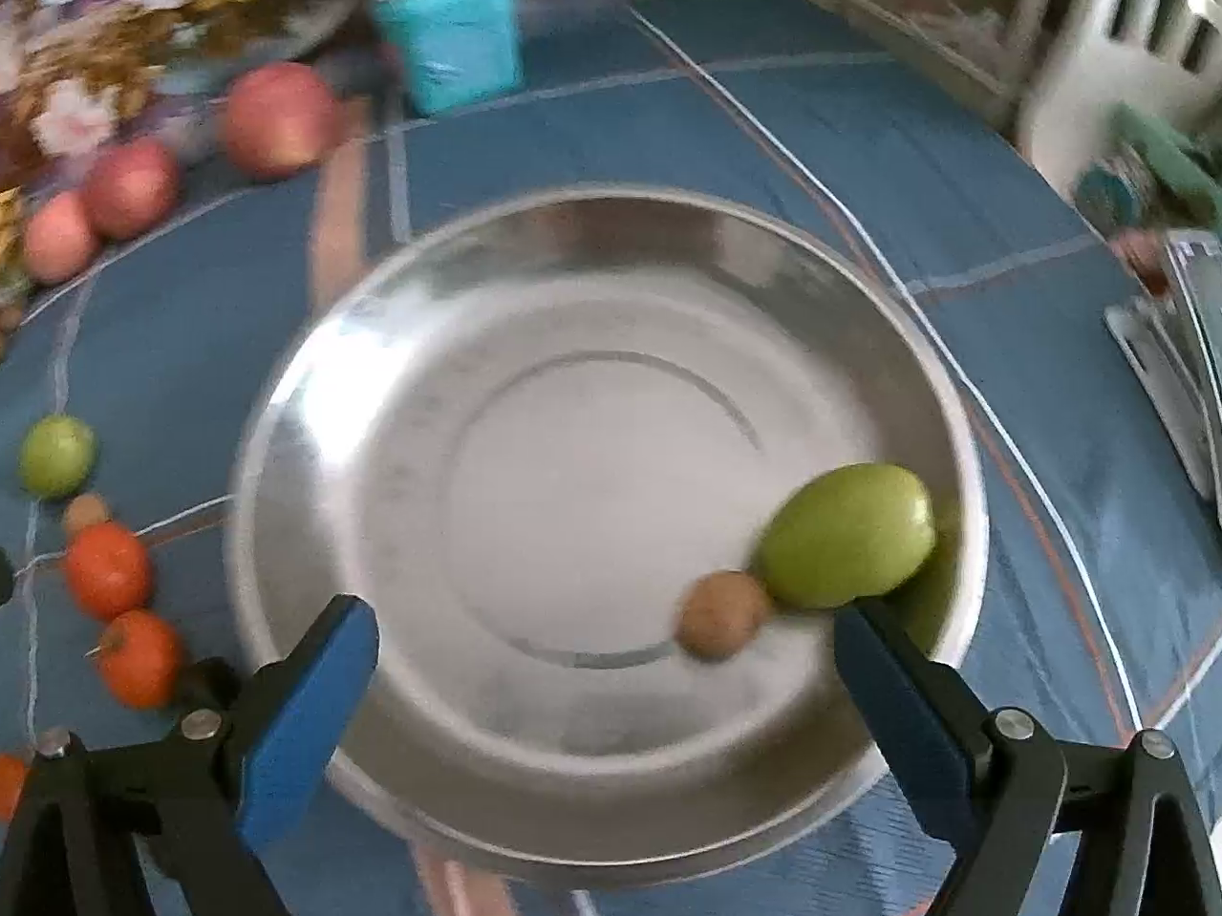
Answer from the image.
[request] With the steel bowl at (x=510, y=260) as the goal, is the required motion of the green fruit at (x=849, y=537) to the left or to the right in the image?
[reply] Left
[request] The steel bowl at (x=510, y=260) stays where it is. Does the small brown fruit at (x=722, y=616) need to be moved left or right to reach it?
[reply] Left
[request] Up or down: where is the green fruit at (x=849, y=537) in the image relative to the steel bowl at (x=510, y=260)?
[reply] Down
[request] If the robot picked up the steel bowl at (x=510, y=260) and carried it to the small brown fruit at (x=722, y=616), would that object end up farther from the camera or closer to it than where it started?
[reply] Closer
[request] Hey, in this wrist-cam shot, is the steel bowl at (x=510, y=260) down or up from the small brown fruit at (x=722, y=616)?
[reply] Up
[request] Camera-relative depth: does the green fruit at (x=849, y=537) move closer or farther to get to the steel bowl at (x=510, y=260)?
[reply] Farther
